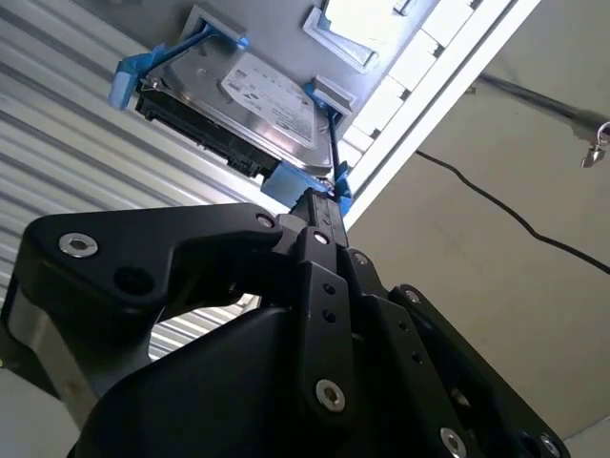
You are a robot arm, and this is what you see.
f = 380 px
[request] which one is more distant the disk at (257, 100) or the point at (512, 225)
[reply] The point at (512, 225).
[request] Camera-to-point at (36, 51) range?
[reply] Around 30.0 cm.
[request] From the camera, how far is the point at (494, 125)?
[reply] Around 112.1 cm.
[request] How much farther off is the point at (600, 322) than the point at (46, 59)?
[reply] Around 133.9 cm.
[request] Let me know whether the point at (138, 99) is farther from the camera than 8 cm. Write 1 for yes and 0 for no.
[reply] 1
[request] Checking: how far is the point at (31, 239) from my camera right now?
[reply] Around 6.8 cm.
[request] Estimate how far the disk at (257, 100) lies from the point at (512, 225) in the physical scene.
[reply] Around 136.4 cm.
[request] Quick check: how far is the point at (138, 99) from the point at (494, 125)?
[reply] Around 117.9 cm.
